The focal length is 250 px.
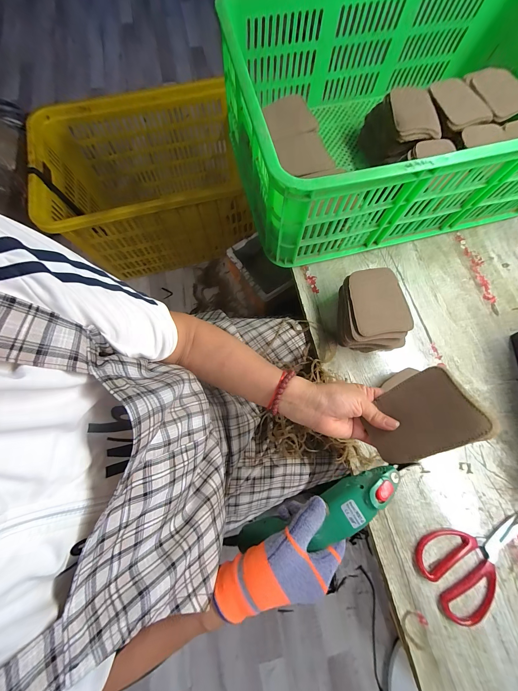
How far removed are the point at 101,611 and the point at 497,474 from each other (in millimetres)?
562

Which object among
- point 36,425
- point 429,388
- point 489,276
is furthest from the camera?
point 489,276

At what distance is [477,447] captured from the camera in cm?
42.5

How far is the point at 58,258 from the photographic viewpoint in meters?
0.187

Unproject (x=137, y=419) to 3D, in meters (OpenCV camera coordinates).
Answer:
(-0.084, 0.051, 0.173)

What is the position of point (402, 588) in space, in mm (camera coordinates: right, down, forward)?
(212, 359, 368)

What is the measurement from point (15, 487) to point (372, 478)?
1.008ft

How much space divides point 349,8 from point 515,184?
1.509 feet

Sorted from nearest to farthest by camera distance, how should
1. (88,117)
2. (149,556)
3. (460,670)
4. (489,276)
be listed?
1. (149,556)
2. (460,670)
3. (489,276)
4. (88,117)

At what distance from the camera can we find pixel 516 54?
511mm

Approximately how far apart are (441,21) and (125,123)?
1.024 m

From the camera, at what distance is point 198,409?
0.906 ft

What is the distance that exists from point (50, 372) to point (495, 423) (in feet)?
1.285

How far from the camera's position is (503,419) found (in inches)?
17.33

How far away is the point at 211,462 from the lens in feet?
1.012

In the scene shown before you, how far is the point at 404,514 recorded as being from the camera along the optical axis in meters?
0.395

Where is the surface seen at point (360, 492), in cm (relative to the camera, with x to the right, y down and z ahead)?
(10.8, 15.6, 26.4)

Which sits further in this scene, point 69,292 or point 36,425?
point 69,292

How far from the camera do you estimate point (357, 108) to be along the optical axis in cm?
65.4

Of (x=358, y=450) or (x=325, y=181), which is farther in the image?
(x=358, y=450)

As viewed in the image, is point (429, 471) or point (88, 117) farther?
point (88, 117)

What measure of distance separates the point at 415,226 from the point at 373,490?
0.500 m

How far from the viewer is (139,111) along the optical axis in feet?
3.121
